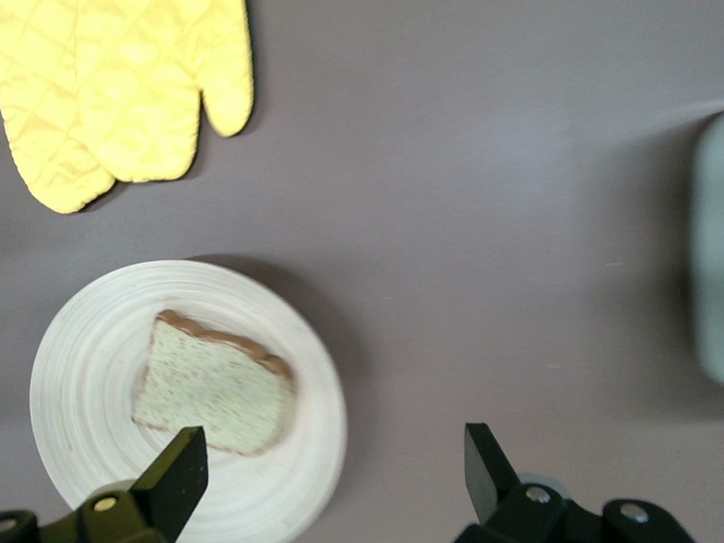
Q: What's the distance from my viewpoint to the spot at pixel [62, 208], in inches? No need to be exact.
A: 16
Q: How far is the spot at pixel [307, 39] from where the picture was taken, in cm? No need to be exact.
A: 39
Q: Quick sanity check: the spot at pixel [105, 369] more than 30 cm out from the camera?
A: Yes
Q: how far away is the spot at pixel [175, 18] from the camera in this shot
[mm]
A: 377
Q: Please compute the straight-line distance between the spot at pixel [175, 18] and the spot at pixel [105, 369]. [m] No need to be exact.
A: 0.33
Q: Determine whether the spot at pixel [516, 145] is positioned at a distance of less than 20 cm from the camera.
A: No
